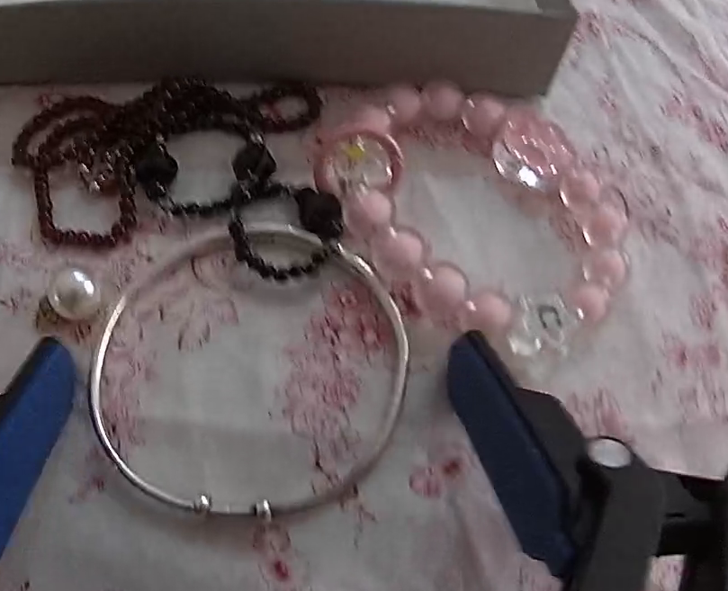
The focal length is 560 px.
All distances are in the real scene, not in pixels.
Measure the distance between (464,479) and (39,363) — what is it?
0.299 feet

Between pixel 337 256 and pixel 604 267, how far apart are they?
0.071m

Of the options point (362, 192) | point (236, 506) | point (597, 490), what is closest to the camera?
point (597, 490)

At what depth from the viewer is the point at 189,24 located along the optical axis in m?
0.132

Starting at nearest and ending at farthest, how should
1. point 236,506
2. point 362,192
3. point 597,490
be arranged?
point 597,490 < point 236,506 < point 362,192

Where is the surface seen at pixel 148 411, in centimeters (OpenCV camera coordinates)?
(-4.5, 2.7, 11.3)

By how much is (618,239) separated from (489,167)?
0.142ft

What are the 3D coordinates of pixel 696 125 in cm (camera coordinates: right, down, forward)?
(13.5, -5.8, 18.4)

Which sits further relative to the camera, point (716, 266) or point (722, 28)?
point (722, 28)

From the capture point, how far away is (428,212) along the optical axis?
14.6cm

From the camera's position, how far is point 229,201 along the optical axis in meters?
0.135

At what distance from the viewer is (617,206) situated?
15.8 centimetres

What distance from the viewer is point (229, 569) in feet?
0.333

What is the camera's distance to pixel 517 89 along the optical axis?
0.167 meters

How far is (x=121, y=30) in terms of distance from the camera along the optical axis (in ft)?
0.429

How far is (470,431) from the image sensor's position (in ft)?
0.359

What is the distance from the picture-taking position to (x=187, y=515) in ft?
0.344

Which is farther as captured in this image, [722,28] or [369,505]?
[722,28]

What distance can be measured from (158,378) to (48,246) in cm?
4.7

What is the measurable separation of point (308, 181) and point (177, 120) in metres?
0.041

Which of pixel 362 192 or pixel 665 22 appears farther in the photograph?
pixel 665 22

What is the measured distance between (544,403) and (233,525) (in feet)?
0.212

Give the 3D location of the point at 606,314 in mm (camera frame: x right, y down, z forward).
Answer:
(65, 7, 140)
